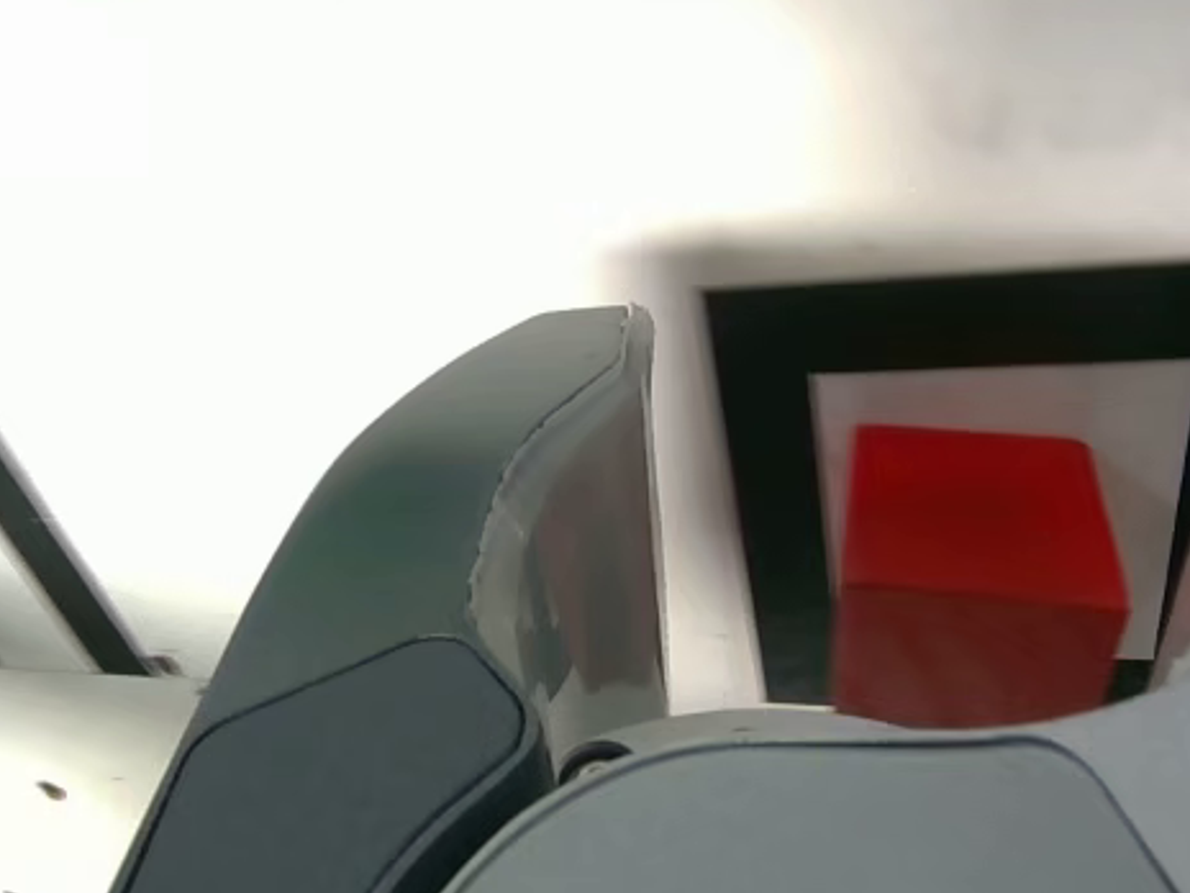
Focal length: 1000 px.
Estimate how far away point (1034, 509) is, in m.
0.159
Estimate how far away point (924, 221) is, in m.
0.156
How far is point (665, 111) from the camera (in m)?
0.154
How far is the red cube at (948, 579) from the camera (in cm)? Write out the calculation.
Real span ~ 4.1 cm
Opposite edges: (840, 572), (1124, 591)
Apparent span = sqrt((1124 - 840)**2 + (591 - 572)**2) = 285 px
Distance from the camera = focal length * real span / apparent span = 1000 * 4.1 / 285 = 14.4 cm
